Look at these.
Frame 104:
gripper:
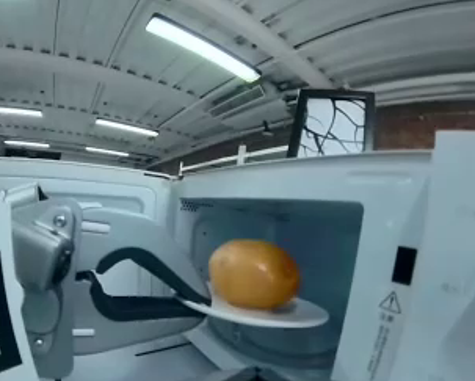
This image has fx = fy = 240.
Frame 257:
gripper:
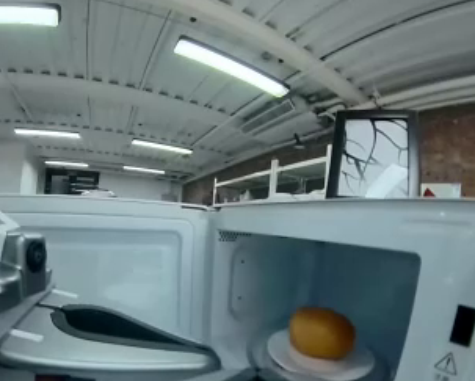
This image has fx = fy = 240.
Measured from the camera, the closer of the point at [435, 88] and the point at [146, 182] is the point at [435, 88].
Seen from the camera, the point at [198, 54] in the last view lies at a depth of 197 cm.
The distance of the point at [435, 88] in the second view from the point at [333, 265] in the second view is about 234 cm.
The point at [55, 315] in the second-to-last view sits 10 cm from the camera.
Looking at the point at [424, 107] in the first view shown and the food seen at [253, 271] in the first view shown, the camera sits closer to the food seen at [253, 271] in the first view shown.
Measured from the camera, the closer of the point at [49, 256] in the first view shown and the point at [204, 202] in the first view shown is the point at [49, 256] in the first view shown.
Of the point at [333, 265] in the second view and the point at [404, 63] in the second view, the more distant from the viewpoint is the point at [404, 63] in the second view.
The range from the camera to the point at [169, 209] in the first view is 35 cm.
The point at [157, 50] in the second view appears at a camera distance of 243 cm.
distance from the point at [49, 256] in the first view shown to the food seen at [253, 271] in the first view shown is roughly 14 cm
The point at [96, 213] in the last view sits 29 cm from the camera.
